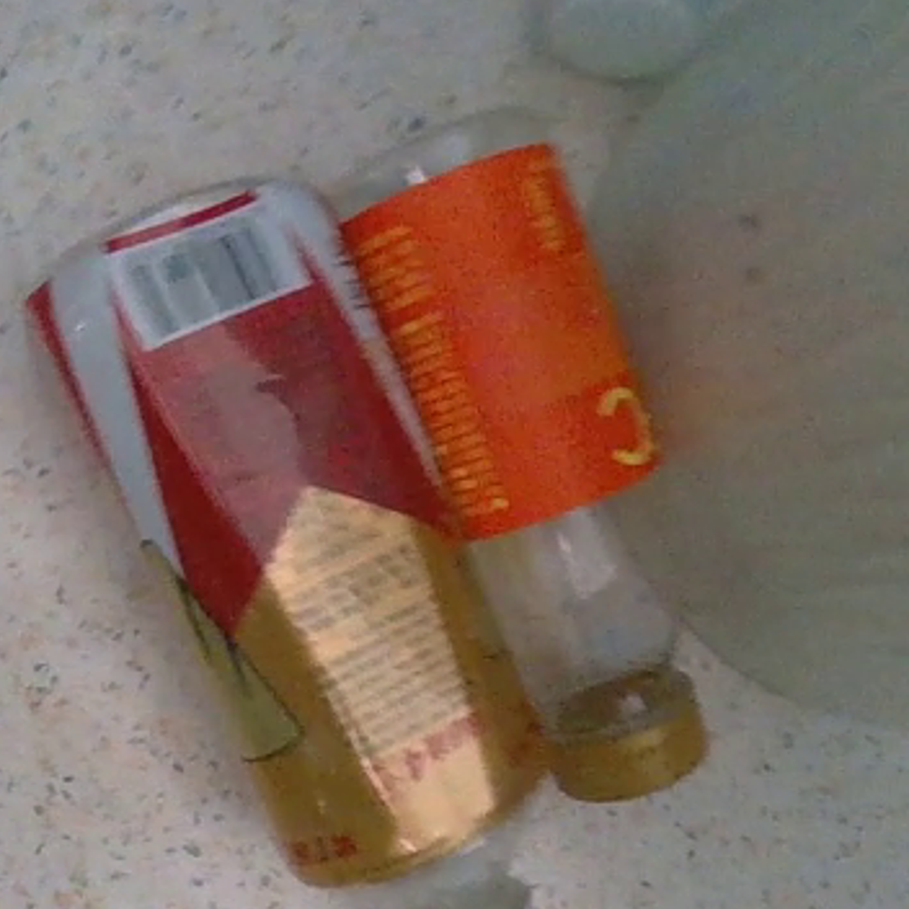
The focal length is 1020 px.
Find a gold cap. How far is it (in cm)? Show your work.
Pixel: (631, 737)
Edge pixels: (610, 683), (642, 797)
Size in pixels = √((642 − 610)² + (797 − 683)²) = 118 px
Actual size ≈ 2.8 cm
Depth = focal length × actual size / size in pixels = 1020 × 2.8 / 118 = 24.2 cm
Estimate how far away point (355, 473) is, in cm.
19.5
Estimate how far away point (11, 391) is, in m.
0.24
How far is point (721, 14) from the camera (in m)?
0.25
